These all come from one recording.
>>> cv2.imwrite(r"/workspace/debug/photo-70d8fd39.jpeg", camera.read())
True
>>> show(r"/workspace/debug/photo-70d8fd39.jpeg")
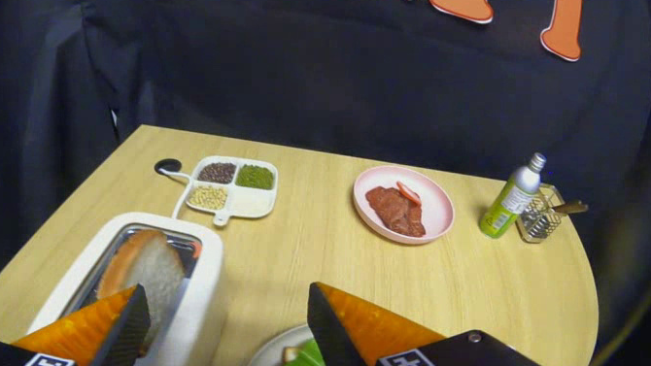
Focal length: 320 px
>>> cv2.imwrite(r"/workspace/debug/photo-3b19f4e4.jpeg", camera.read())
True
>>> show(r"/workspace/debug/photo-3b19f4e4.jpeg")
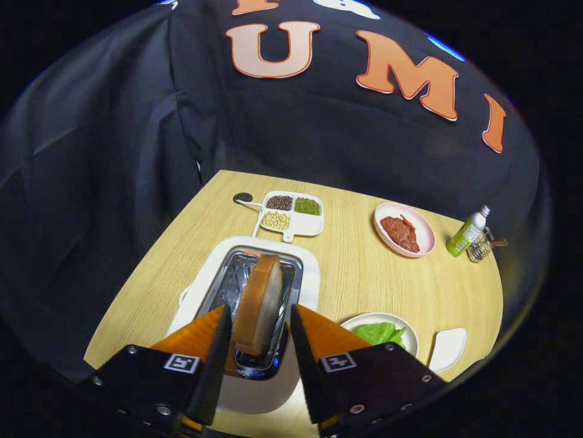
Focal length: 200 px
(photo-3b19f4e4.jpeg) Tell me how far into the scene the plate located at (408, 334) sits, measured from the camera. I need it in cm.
25.9 centimeters
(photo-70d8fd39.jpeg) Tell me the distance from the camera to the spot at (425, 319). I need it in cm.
41.7 centimeters
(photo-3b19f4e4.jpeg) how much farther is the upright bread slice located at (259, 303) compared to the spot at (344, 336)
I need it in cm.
2.1 centimeters
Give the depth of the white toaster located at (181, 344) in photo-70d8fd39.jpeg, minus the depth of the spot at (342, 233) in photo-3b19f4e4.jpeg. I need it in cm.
-31.0 centimeters
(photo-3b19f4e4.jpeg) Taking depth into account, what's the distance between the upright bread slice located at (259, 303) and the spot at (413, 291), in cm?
41.7 centimeters
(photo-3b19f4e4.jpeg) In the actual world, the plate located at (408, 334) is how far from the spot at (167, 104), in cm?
106.9 centimeters
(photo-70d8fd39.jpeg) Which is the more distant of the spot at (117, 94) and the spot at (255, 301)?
The spot at (117, 94)
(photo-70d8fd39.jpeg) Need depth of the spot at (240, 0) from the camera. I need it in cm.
60.3 centimeters
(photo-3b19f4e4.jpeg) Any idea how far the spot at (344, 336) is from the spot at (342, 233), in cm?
41.2 centimeters
